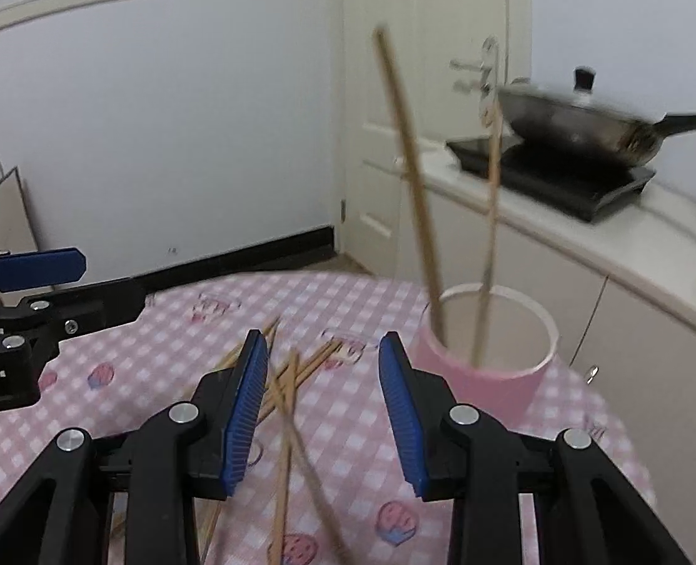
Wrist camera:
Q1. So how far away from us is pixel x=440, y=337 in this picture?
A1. 20 cm.

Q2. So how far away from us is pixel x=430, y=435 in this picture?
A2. 8 cm.

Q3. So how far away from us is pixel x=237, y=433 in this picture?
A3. 8 cm.

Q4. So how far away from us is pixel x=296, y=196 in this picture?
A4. 174 cm.

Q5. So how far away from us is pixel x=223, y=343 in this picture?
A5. 34 cm.

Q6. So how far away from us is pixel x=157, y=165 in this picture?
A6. 134 cm.

